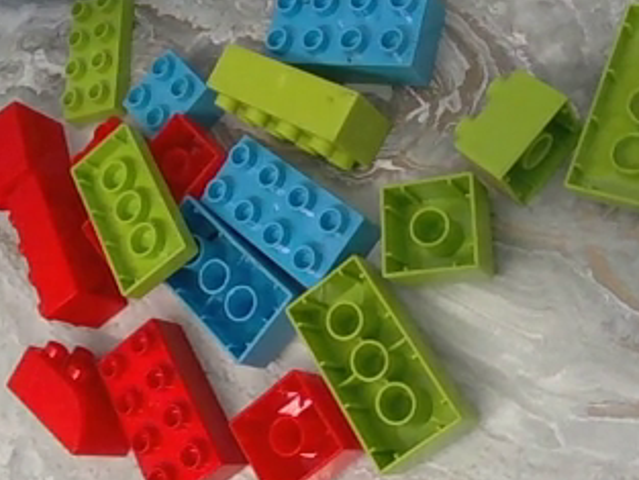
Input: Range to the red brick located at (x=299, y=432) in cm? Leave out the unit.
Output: 26.6
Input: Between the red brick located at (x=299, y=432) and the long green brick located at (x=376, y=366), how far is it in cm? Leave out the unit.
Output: 3.3
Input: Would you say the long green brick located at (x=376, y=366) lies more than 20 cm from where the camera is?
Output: Yes.
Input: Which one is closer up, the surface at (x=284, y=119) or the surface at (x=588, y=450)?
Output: surface at (x=588, y=450)
